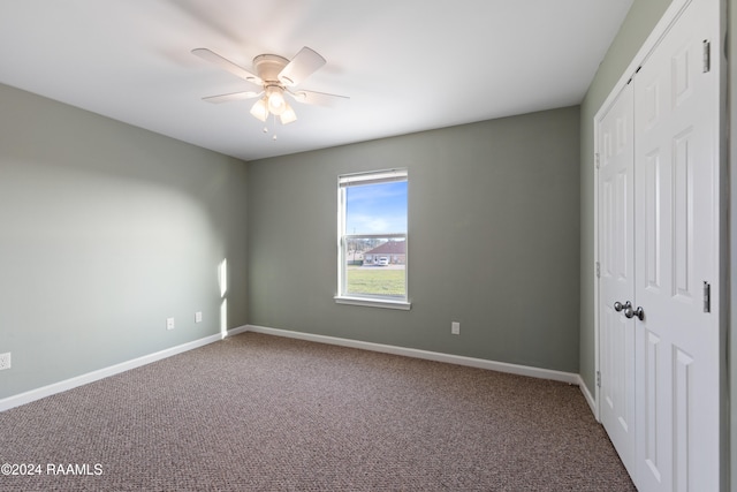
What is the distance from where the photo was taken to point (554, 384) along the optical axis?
2.94 metres

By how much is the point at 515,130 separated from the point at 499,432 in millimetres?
2637

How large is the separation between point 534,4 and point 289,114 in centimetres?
166

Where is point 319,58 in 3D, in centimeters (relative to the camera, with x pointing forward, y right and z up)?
(182, -27, 105)

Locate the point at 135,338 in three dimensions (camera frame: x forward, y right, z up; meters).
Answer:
(3.38, -2.44, -0.96)

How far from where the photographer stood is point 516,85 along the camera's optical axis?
8.46 feet

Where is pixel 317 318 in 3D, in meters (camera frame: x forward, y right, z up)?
(4.29, -0.68, -0.96)

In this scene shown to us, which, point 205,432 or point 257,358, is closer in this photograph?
point 205,432

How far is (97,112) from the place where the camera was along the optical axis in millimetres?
3061

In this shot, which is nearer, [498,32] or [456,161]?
[498,32]

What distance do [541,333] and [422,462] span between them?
6.00ft

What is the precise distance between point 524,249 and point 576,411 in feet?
4.62

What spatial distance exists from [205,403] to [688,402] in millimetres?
2947

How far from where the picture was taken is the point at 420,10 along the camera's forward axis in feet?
5.80

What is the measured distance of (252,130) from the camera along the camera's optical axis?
3562 millimetres

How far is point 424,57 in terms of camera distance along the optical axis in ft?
7.21

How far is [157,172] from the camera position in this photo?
11.8 feet

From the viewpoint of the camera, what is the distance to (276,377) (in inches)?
123

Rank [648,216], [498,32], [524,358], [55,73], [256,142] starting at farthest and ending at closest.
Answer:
[256,142] > [524,358] > [55,73] > [498,32] > [648,216]

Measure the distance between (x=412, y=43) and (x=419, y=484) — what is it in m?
2.58

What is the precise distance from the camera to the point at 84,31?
1.92 metres

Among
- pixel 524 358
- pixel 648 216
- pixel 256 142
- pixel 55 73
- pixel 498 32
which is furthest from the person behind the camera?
pixel 256 142

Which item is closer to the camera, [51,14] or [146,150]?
[51,14]
